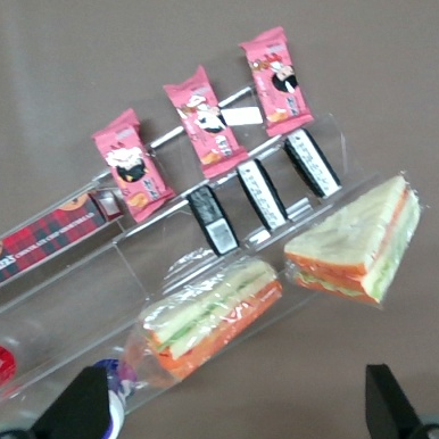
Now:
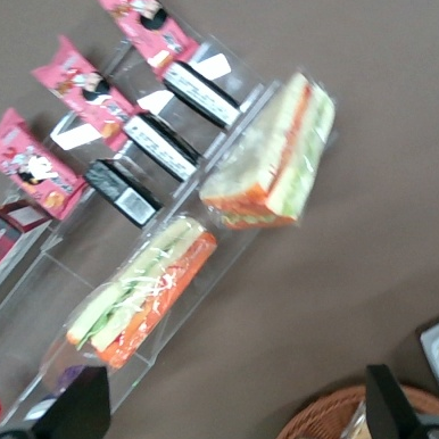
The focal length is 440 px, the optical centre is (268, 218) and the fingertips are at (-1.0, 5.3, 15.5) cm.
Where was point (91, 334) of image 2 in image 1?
[171, 342]
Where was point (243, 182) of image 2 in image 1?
[345, 257]
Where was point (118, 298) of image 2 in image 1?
[198, 316]
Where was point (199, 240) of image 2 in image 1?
[270, 286]
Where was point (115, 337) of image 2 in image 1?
[187, 350]
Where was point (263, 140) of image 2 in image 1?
[363, 224]
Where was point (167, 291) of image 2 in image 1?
[235, 323]
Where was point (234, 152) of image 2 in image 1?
[328, 223]
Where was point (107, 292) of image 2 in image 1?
[191, 308]
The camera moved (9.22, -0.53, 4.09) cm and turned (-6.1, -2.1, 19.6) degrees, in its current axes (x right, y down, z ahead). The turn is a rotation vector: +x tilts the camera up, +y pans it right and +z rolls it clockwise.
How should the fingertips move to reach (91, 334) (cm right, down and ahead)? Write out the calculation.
Same point in image 1: (171, 342)
Lens distortion: small
Corrected for the turn = (171, 342) rotated by (6.1, 2.1, -19.6) degrees = (228, 315)
Disparity in x = 228 - 91 = 137 px
Pixels from centre = 228 - 268 = -40 px
Depth = (focal length * move right - pixels from centre * move ahead) / disparity = (440 * 9.22 - (-40) * 4.09) / 137 = (4056.8 - (-163.6)) / 137 = 4220.4 / 137 = 30.8 cm
Right of the camera = (x - centre x) * depth / focal length = (91 - 268) * 30.8 / 440 = -12.4 cm
Down from the camera = (y - centre y) * depth / focal length = (334 - 218) * 30.8 / 440 = 8.1 cm
From the fingertips = (right, down, depth) - fingertips = (-12.4, 8.1, 30.8) - (-1.0, 5.3, 15.5) = (-11.4, 2.8, 15.3) cm
Would the fingertips close on that exact spot? no
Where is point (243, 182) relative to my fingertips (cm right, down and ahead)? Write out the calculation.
Same point in image 1: (345, 257)
Lens distortion: small
Corrected for the turn = (345, 257) rotated by (6.1, 2.1, -19.6) degrees = (362, 180)
Disparity in x = 362 - 243 = 119 px
Pixels from centre = 362 - 268 = 94 px
Depth = (focal length * move right - pixels from centre * move ahead) / disparity = (440 * 9.22 - 94 * 4.09) / 119 = (4056.8 - 384.46) / 119 = 3672.34 / 119 = 30.9 cm
Right of the camera = (x - centre x) * depth / focal length = (243 - 268) * 30.9 / 440 = -1.8 cm
Down from the camera = (y - centre y) * depth / focal length = (182 - 218) * 30.9 / 440 = -2.5 cm
From the fingertips = (right, down, depth) - fingertips = (-1.8, -2.5, 30.9) - (-1.0, 5.3, 15.5) = (-0.8, -7.8, 15.4) cm
Would the fingertips close on that exact spot? no
